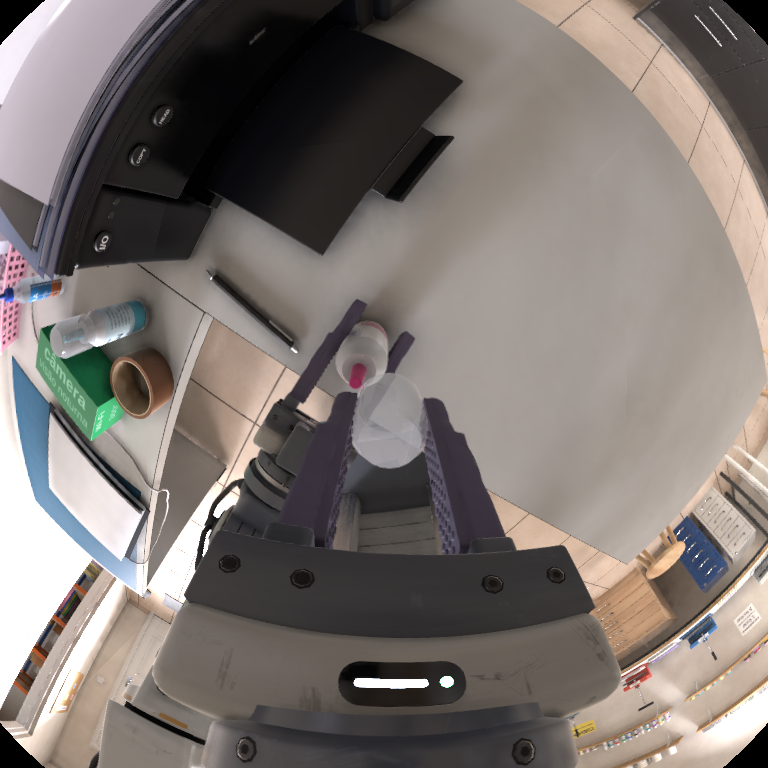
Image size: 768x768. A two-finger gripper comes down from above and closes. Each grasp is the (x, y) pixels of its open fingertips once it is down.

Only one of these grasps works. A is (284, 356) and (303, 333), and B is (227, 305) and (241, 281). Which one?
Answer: B

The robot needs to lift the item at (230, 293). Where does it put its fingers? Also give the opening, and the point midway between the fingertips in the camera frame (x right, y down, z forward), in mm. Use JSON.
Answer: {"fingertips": [[247, 336], [271, 294]], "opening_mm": 53, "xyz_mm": [-128, -70, 293]}

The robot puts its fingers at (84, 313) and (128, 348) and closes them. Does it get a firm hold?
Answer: No

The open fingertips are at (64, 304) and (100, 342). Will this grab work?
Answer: Yes

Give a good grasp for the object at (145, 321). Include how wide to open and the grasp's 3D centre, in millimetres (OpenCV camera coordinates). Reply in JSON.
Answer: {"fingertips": [[74, 304], [86, 361]], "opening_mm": 58, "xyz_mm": [-298, -50, 195]}

